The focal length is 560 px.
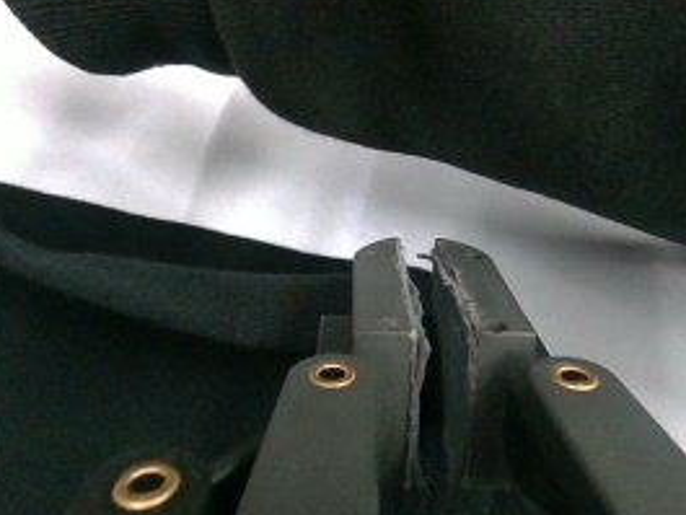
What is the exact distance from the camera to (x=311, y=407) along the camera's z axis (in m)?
0.07

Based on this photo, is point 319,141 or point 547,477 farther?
point 319,141

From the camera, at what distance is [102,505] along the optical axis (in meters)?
0.06

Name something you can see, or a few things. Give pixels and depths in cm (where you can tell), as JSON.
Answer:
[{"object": "rolled hem", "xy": [76, 257], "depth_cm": 14.6}, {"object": "dark sleeve", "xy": [596, 84]}]

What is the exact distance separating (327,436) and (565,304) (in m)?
0.14

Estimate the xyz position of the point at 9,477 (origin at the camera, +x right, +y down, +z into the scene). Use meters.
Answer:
(-0.061, 0.040, 0.105)

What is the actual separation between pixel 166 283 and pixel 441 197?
3.84 inches

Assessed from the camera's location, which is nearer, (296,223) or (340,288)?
(340,288)

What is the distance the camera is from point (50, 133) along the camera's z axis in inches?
7.39

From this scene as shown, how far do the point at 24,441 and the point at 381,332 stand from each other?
77 millimetres

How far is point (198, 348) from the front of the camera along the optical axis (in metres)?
0.14

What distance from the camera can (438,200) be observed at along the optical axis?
193 mm

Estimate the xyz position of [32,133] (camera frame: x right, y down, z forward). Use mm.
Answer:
(-101, -41, 187)

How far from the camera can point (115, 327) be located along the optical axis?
13.6 centimetres

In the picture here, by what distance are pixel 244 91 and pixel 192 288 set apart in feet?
0.30

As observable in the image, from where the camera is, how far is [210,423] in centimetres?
12.0

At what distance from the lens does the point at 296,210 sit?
0.18 metres

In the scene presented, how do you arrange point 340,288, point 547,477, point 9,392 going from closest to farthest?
1. point 547,477
2. point 9,392
3. point 340,288
